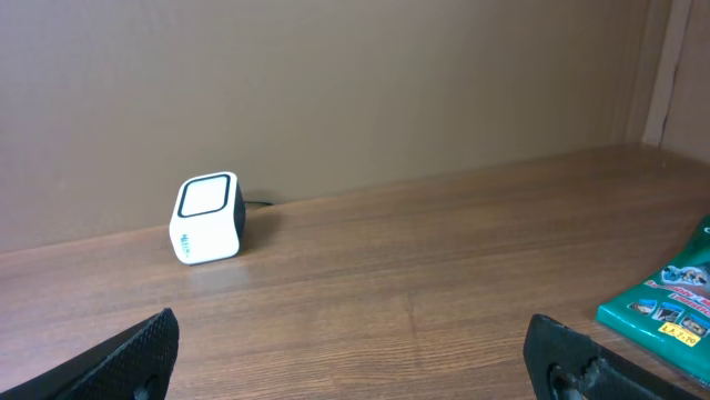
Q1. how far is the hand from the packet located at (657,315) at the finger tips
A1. 31 centimetres from the fingertips.

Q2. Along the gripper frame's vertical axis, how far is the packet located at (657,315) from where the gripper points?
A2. It's 13 centimetres down.

